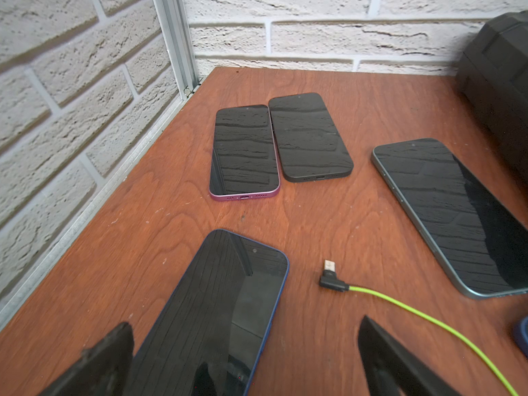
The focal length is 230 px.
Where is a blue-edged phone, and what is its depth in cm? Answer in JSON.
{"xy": [219, 305], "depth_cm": 16.3}
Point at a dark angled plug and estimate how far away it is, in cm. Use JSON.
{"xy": [332, 281], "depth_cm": 16.4}
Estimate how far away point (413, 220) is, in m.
0.195
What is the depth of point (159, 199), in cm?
25.3
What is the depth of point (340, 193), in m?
0.224
